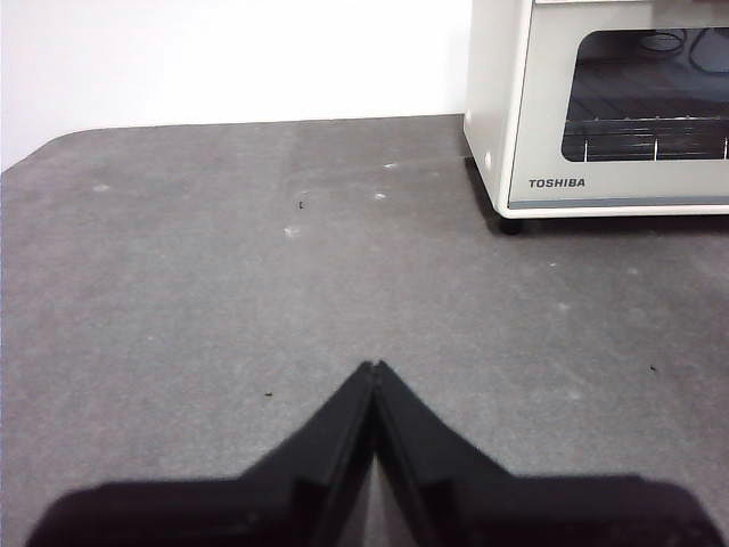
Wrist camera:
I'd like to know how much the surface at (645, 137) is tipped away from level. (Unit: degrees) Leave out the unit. 89
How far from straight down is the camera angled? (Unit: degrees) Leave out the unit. 57
